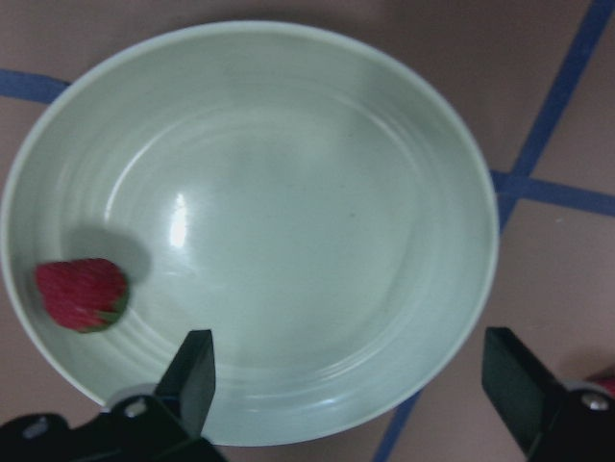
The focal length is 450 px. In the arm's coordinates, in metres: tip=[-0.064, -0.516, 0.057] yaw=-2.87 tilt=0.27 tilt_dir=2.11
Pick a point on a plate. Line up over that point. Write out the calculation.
Plate: pixel (286, 192)
Where the gripper would land: (333, 261)
Offset right in the picture ≈ -0.019 m
Offset up in the picture ≈ 0.034 m
Picture right, in the arm's axes = (cos(yaw), sin(yaw)) = (cos(-2.87), sin(-2.87)) = (-0.963, -0.268)
Picture up, in the arm's axes = (-sin(yaw), cos(yaw)) = (0.268, -0.963)
Move = offset right · picture right + offset up · picture up = -0.019 · (-0.963, -0.268) + 0.034 · (0.268, -0.963) = (0.027, -0.028) m
Goal = tip + move = (-0.064, -0.516) + (0.027, -0.028) = (-0.037, -0.544) m
Length of the move = √(0.027² + (-0.028)²) = 0.039 m
Lined up before the move (within 0.02 m)? 0.039 ≥ 0.02, so no
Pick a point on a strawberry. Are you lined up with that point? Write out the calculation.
Strawberry: pixel (84, 293)
Where the gripper would land: (333, 261)
Offset right in the picture ≈ -0.105 m
Offset up in the picture ≈ 0.002 m
Picture right, in the arm's axes = (cos(yaw), sin(yaw)) = (cos(-2.87), sin(-2.87)) = (-0.963, -0.268)
Picture up, in the arm's axes = (-sin(yaw), cos(yaw)) = (0.268, -0.963)
Move = offset right · picture right + offset up · picture up = -0.105 · (-0.963, -0.268) + 0.002 · (0.268, -0.963) = (0.102, 0.026) m
Goal = tip + move = (-0.064, -0.516) + (0.102, 0.026) = (0.038, -0.490) m
Length of the move = √(0.102² + 0.026²) = 0.105 m
Lined up (within 0.02 m)? 0.105 ≥ 0.02, so no
